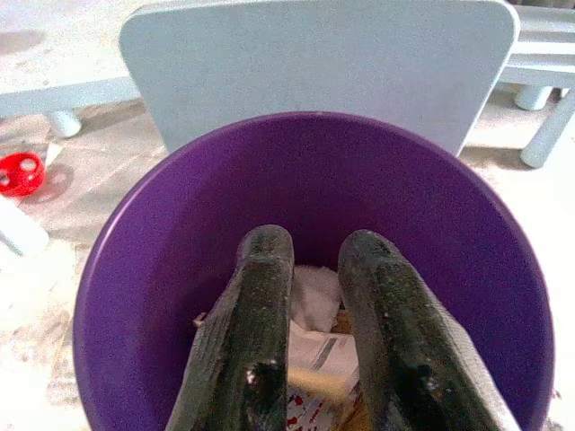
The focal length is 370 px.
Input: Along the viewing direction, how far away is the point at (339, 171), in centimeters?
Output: 33.7
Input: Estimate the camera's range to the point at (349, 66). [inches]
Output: 13.8
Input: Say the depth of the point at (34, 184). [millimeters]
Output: 1048
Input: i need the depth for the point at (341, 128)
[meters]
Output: 0.303
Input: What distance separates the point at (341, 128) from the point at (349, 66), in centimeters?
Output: 8.7
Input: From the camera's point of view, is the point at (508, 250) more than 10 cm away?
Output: Yes
